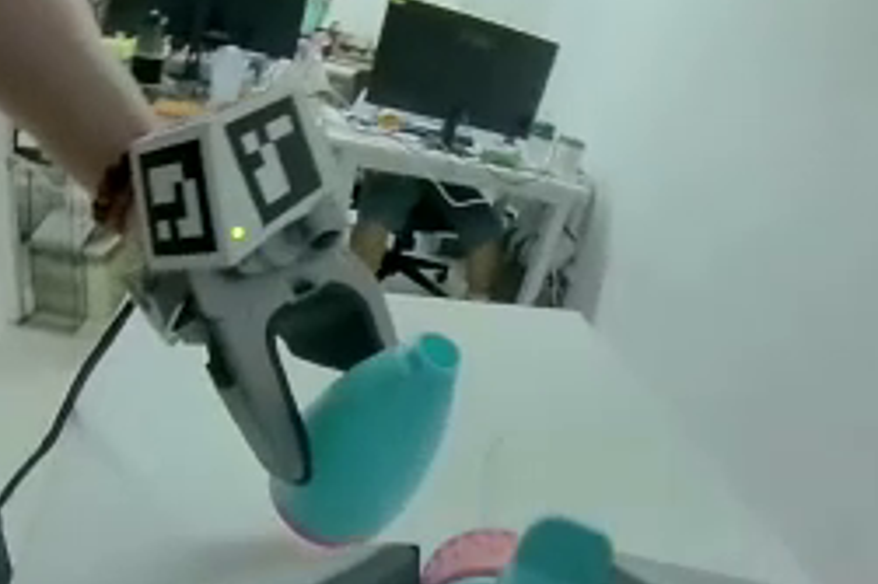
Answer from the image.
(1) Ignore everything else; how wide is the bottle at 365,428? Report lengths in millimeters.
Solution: It's about 72 mm across.
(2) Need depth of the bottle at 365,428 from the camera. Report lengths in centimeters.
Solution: Depth: 25.4 cm.
